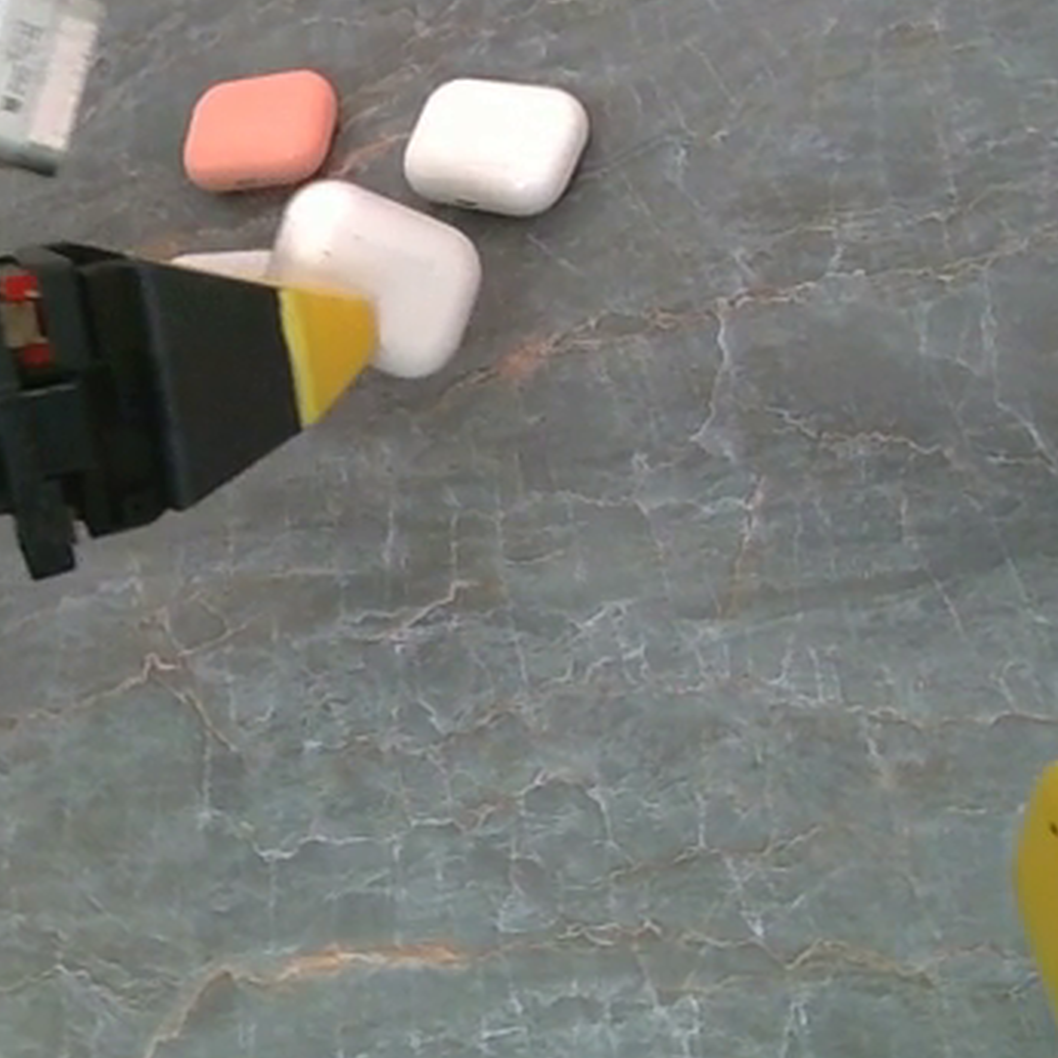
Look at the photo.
> So in this shot, is the pink case near (259, 133) right or left of the white case near (498, 145)?
(A) left (B) right
(A) left
> Quick check: is the white case near (498, 145) more than 0.09 meters wide?
(A) Yes (B) No
(B) No
